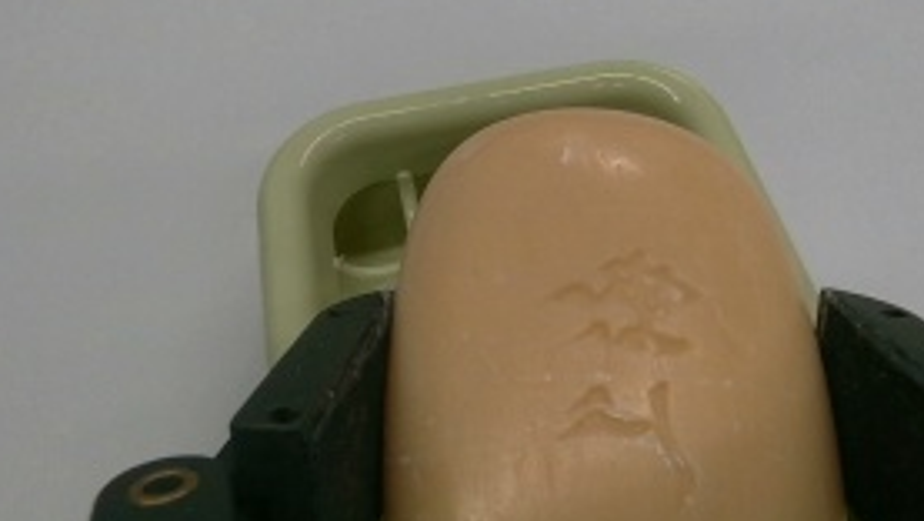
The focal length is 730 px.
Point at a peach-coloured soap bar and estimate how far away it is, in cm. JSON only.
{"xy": [615, 505], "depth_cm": 7.2}
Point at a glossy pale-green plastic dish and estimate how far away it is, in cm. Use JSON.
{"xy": [355, 161], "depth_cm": 13.2}
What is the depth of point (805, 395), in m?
0.09
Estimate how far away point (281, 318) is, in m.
0.11
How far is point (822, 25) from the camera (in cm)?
18.7
